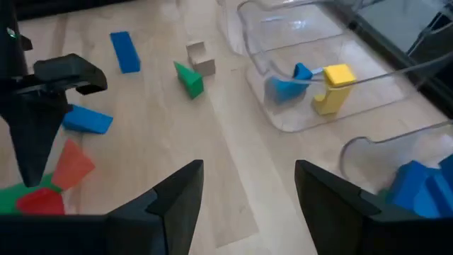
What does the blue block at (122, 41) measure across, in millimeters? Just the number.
31
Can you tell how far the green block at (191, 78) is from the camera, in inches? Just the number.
13.2
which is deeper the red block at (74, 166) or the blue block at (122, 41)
blue block
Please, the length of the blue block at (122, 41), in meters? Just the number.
0.063
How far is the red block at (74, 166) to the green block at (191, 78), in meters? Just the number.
0.185
